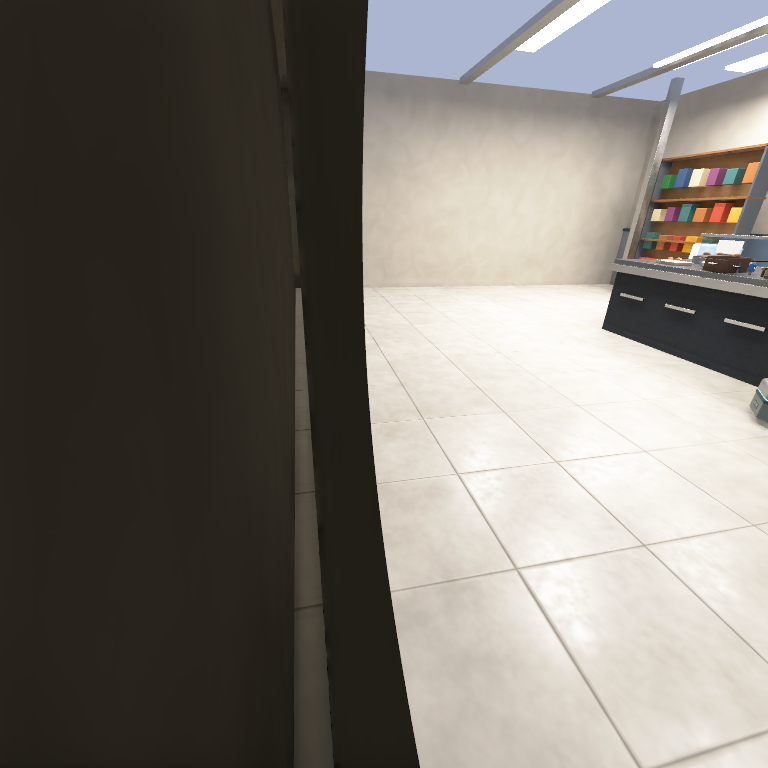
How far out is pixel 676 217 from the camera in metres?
6.167

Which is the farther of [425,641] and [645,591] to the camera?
[645,591]

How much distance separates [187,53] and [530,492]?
1.972m

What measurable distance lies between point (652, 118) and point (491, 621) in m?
9.342

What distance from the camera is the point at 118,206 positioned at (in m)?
0.208

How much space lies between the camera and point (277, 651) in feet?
2.527

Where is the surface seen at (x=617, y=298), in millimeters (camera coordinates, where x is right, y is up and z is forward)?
(2812, 1030, 4484)

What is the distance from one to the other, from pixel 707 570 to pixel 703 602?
184 millimetres

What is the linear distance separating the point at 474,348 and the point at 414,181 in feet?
13.569

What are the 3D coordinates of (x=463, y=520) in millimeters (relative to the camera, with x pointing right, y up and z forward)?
(361, -619, 1689)

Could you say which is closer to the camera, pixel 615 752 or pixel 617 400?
pixel 615 752

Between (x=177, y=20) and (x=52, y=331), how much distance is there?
385 millimetres

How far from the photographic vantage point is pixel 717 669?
1.147 metres

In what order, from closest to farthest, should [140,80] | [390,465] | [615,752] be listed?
[140,80], [615,752], [390,465]

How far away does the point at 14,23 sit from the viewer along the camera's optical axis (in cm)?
13.7

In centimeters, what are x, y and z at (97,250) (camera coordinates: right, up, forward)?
(-14.1, 6.6, 18.4)

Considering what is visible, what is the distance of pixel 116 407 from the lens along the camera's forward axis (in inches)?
7.54

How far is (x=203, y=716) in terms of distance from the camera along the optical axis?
292 mm

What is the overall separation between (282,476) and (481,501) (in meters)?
1.045

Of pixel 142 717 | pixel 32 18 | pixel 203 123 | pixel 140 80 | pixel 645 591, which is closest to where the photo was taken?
pixel 32 18

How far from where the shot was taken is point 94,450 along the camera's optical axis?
170 mm

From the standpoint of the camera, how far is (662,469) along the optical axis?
81.62 inches

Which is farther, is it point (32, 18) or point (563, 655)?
point (563, 655)
